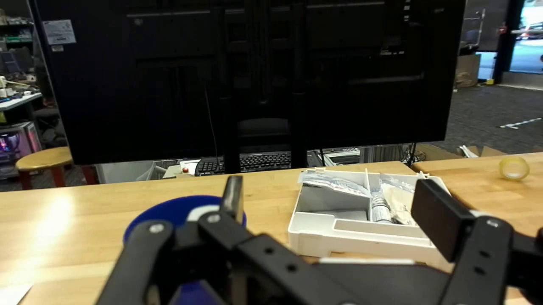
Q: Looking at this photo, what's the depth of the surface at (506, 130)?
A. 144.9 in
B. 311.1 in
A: A
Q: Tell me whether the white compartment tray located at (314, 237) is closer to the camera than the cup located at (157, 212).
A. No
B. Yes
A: A
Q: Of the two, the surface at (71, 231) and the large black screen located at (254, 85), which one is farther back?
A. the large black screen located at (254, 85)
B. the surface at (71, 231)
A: A
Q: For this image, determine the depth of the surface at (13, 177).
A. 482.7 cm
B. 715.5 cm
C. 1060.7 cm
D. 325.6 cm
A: D
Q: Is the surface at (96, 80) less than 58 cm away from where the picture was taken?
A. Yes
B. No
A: B
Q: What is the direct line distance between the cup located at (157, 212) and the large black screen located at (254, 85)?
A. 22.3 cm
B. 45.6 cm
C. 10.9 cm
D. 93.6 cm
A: D
